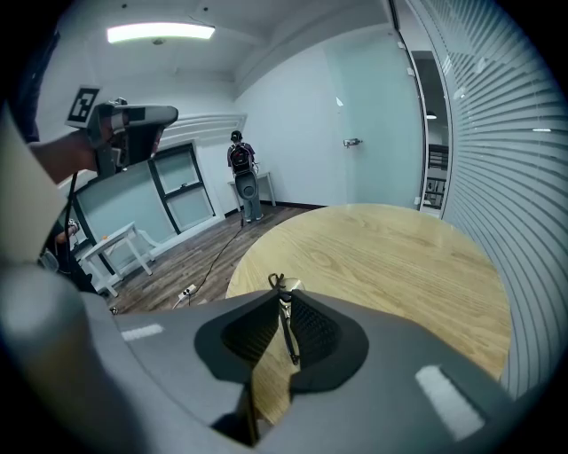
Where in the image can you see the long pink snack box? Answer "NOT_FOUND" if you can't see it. NOT_FOUND
Depth reading at pixel (327, 167)? Roughly is fine. approximately 1.7 m
Pixel (250, 281) is less than 0.6 m from camera, true? yes
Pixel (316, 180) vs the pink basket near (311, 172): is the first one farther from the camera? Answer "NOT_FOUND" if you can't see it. NOT_FOUND
From the camera's point of view, which is nearer: the round wooden desk near (381, 248) or pixel (278, 152)? Answer "NOT_FOUND" if you can't see it. the round wooden desk near (381, 248)
